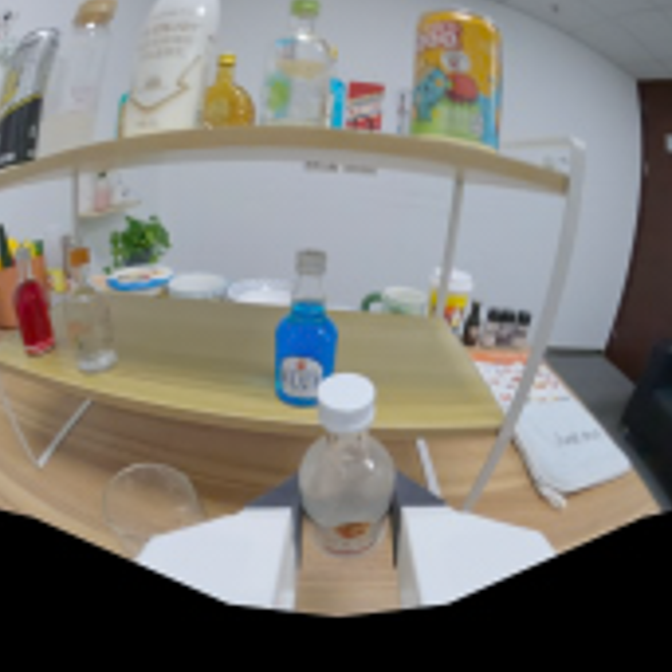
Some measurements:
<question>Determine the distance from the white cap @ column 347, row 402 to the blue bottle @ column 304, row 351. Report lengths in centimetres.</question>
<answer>11.8 centimetres.</answer>
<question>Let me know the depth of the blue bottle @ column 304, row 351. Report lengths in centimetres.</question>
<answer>20.7 centimetres.</answer>
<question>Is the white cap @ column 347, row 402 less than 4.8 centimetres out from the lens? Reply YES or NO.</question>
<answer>NO.</answer>
